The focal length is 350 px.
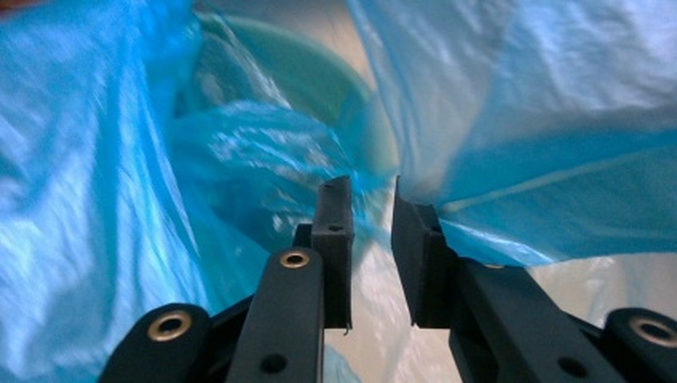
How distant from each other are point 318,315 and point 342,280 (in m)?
0.022

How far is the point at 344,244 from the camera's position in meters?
0.077

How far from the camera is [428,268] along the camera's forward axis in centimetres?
7.7

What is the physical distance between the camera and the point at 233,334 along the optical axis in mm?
65

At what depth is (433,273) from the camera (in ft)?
0.255

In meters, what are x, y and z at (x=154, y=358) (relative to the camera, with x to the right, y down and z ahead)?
(-0.027, 0.025, 0.051)

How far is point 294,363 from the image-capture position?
0.157 ft

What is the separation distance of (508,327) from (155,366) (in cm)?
5.3

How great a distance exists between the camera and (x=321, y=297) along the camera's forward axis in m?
0.063

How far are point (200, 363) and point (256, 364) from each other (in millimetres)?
12

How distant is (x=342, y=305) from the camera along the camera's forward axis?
0.267 ft

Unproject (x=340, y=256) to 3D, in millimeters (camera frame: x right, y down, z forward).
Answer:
(1, 15, 78)

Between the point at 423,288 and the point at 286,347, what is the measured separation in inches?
1.52

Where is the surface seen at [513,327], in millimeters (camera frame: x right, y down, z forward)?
(27, 21, 54)

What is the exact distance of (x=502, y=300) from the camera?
5.9cm

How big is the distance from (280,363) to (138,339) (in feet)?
0.080

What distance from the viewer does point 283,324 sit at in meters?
0.055
